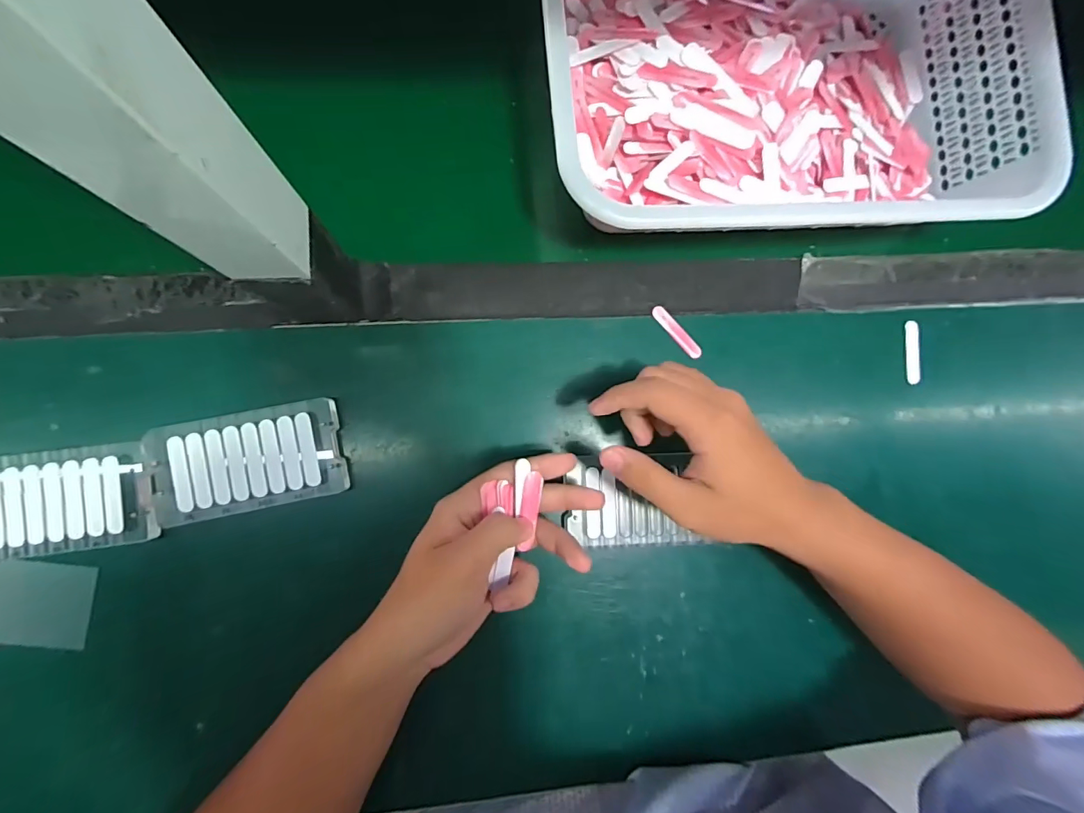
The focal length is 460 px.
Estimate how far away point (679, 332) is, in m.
0.360
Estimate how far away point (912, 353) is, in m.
0.381
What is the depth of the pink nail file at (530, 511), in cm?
29.9
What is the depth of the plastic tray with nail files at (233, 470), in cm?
32.0
